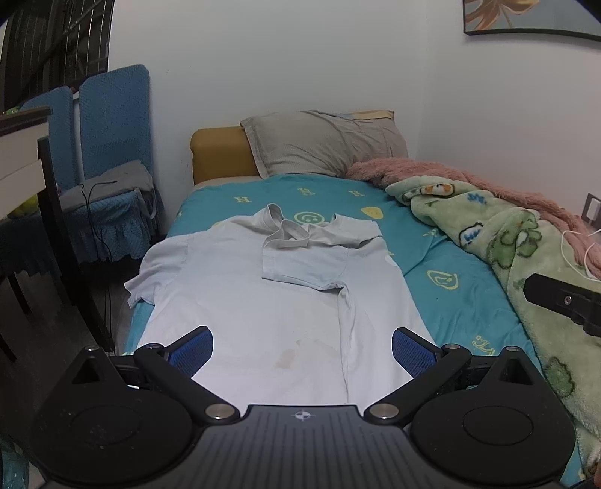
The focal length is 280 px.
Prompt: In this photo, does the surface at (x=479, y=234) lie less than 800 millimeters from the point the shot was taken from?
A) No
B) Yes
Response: B

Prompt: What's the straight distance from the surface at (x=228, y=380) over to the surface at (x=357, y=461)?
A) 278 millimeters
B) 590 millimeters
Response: A

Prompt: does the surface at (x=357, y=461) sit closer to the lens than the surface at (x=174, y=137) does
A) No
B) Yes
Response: B

